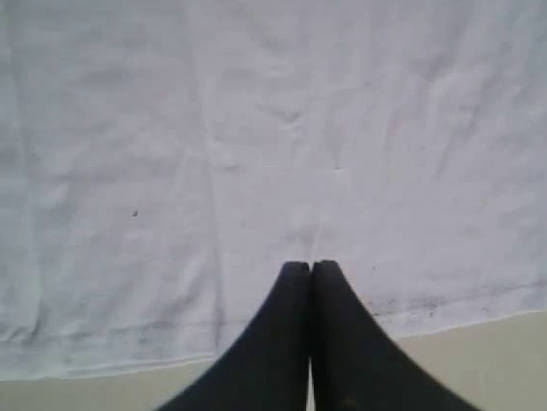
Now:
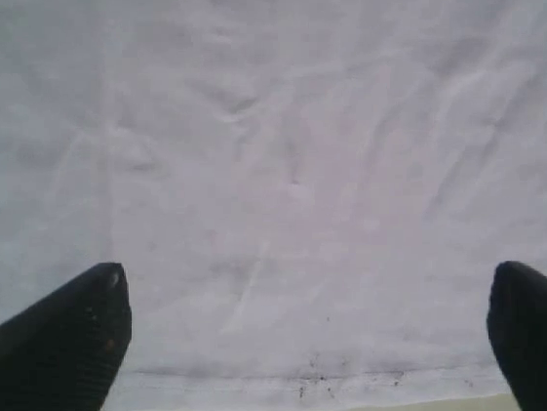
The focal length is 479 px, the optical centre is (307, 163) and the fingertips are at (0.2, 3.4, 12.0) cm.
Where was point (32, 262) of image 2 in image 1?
[164, 244]
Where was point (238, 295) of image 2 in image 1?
[307, 255]
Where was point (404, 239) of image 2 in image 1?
[418, 202]
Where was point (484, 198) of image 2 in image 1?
[471, 165]
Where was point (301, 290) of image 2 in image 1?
[352, 248]
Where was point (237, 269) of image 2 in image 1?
[305, 236]
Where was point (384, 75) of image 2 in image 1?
[389, 85]
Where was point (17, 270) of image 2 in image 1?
[153, 251]
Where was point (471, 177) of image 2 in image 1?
[460, 150]
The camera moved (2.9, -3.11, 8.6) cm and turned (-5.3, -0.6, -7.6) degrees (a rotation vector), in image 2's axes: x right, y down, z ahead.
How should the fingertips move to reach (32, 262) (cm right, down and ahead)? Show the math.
In image 1: (164, 244)
Lens distortion: small
Without the rotation = (164, 244) rotated by (5.3, 0.6, 7.6) degrees = (164, 180)
Disparity in x = 164 - 32 = 132 px
Pixels from centre = 164 - 307 = -143 px
Depth = (focal length · move right - pixels from centre · move ahead) / disparity = (479 · 2.9 - (-143) · 8.6) / 132 = (1389.1 - (-1229.8)) / 132 = 2618.9 / 132 = 19.8 cm
Right of the camera ≈ -11.2 cm
Down from the camera ≈ 4.0 cm
From the fingertips = (right, down, depth) - fingertips = (-11.2, 4.0, 19.8) - (0.2, 3.4, 12.0) = (-11.4, 0.6, 7.8) cm
Would closing now pinch that exact spot? no
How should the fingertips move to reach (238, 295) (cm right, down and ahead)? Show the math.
In image 1: (307, 255)
Lens distortion: small
Without the rotation = (307, 255) rotated by (5.3, 0.6, 7.6) degrees = (303, 209)
Disparity in y = 209 - 295 = -86 px
Pixels from centre = 209 - 163 = 46 px
Depth = (focal length · move down - pixels from centre · move ahead) / disparity = (479 · (-3.11) - 46 · 8.6) / (-86) = (-1489.69 - 395.6) / (-86) = -1885.29 / (-86) = 21.9 cm
Right of the camera = (x - centre x) · depth / focal length = (238 - 307) · 21.9 / 479 = -3.2 cm
Down from the camera = (y - centre y) · depth / focal length = (295 - 163) · 21.9 / 479 = 6.0 cm
From the fingertips = (right, down, depth) - fingertips = (-3.2, 6.0, 21.9) - (0.2, 3.4, 12.0) = (-3.4, 2.6, 9.9) cm
Would closing now pinch that exact spot? no
